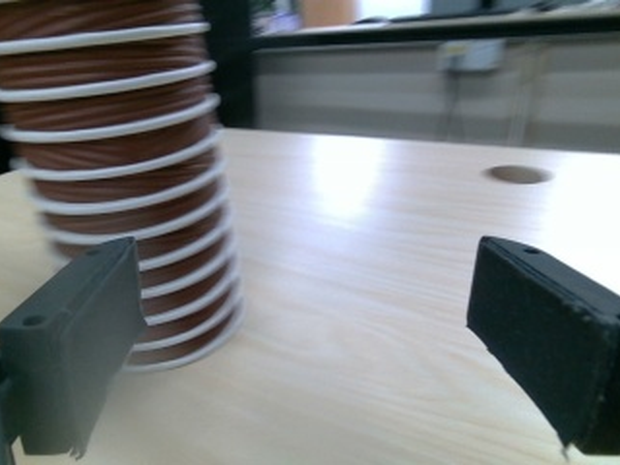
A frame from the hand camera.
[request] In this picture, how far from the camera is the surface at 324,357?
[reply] Approximately 19.9 centimetres.
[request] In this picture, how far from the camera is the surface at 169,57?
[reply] Approximately 14.9 centimetres.
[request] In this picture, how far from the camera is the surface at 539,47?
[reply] Approximately 130.2 centimetres.
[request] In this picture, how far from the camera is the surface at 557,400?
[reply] Approximately 7.9 centimetres.
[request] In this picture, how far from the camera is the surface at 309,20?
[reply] Approximately 213.3 centimetres.
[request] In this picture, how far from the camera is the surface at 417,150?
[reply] Approximately 47.7 centimetres.
